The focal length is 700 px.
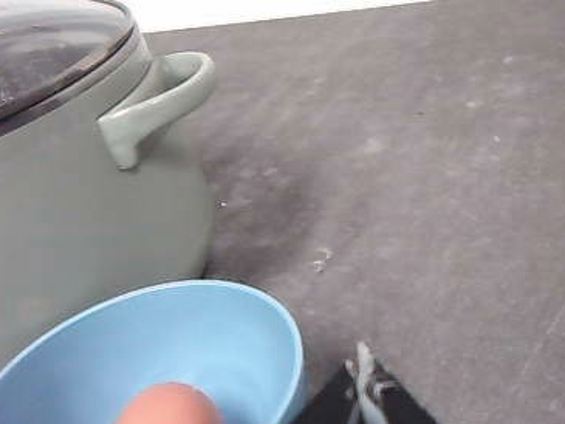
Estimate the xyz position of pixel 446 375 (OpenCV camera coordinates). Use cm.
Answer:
(6.9, 6.9, 28.7)

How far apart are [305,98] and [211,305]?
1.099 ft

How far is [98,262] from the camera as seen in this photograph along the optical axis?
0.996 feet

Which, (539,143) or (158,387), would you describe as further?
(539,143)

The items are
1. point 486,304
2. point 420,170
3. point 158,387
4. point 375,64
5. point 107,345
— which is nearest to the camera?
point 158,387

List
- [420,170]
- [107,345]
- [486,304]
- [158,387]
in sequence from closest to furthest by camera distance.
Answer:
[158,387] → [107,345] → [486,304] → [420,170]

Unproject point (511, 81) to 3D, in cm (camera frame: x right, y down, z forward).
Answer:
(17.5, -10.0, 52.3)

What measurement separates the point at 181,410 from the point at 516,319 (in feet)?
0.495

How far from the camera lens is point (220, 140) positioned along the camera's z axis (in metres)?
0.564

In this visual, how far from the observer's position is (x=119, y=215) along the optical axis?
30.9cm

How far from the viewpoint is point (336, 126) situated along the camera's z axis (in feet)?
1.752

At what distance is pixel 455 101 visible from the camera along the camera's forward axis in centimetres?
51.7

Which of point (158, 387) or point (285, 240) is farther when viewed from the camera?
point (285, 240)

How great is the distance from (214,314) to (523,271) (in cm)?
15.2

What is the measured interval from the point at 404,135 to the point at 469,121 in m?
0.047

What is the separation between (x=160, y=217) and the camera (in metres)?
0.329

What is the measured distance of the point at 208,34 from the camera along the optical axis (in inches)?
32.72

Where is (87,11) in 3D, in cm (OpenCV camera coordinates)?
(-10.3, -10.7, 39.6)

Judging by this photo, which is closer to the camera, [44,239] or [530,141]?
[44,239]

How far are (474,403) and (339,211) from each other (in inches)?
7.04

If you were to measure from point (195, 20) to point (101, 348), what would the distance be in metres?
0.628

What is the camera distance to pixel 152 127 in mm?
301

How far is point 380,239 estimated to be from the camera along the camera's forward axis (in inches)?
15.28
